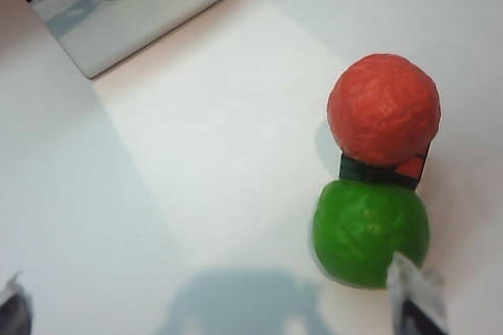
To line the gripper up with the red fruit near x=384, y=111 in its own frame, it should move 8.7 cm to the right and 5.1 cm down.
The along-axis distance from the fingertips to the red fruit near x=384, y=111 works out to 18.9 cm.
